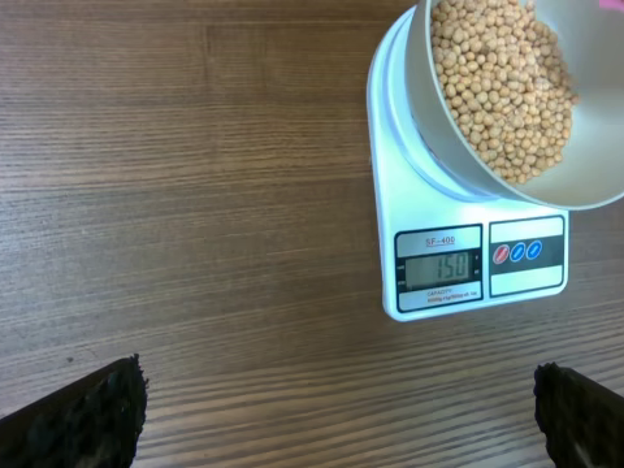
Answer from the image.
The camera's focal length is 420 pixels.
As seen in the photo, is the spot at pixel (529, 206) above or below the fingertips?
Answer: Above
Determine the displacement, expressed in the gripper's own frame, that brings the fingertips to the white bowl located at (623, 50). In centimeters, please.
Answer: Right 17.3 centimeters, then up 6.1 centimeters, then forward 21.8 centimeters
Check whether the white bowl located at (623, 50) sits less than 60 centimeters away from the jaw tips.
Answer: Yep
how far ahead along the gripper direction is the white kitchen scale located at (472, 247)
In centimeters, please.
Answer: 18.9 centimeters
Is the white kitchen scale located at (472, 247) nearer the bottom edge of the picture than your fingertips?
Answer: Nope
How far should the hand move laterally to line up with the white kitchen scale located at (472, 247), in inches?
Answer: Right 3.3 inches
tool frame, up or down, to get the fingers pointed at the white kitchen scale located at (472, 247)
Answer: Down
